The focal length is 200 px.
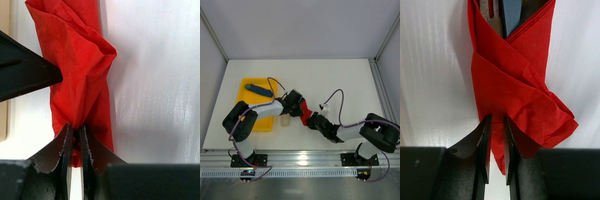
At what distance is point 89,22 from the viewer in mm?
152

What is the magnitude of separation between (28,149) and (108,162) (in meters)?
0.140

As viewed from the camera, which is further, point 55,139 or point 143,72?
point 143,72

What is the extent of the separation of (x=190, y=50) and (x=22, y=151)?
7.02 inches

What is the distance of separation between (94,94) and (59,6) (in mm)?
76

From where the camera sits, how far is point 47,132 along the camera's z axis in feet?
0.597

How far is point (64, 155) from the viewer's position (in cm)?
8.7

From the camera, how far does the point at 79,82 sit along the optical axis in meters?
0.129

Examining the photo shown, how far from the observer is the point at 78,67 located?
0.128 metres

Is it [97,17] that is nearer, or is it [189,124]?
[189,124]

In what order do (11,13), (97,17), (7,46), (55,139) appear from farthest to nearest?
(11,13) > (97,17) > (7,46) > (55,139)

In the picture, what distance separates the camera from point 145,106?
139 millimetres

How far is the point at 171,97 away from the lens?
0.431ft

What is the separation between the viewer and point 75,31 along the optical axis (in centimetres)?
14.1

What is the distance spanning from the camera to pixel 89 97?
0.441ft

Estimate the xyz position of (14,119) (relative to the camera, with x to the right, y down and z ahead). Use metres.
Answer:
(-0.095, 0.021, 0.207)

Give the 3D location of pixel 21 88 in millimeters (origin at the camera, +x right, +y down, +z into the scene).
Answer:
(-55, -8, 132)

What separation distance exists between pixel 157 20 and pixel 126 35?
0.075 feet

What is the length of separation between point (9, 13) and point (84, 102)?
16.2cm

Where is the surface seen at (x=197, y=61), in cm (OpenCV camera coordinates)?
(5.9, -2.4, 12.6)

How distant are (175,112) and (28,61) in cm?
10.7

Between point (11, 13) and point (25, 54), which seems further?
point (11, 13)

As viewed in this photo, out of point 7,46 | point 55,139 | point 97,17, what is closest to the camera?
point 55,139
